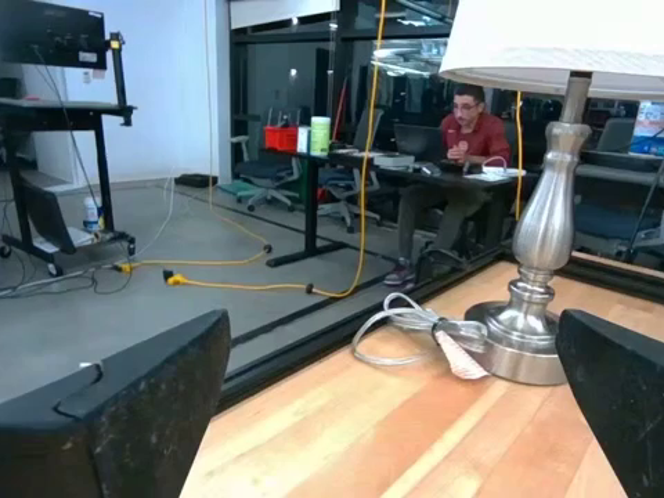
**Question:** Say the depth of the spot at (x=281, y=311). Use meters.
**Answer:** 2.091 meters

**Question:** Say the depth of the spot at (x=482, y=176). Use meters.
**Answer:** 2.092 meters

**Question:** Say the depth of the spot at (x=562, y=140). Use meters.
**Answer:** 0.395 meters

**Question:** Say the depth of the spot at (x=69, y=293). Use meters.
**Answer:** 2.156 meters

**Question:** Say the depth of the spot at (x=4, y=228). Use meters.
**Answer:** 2.683 meters

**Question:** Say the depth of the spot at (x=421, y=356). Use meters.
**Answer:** 0.453 meters

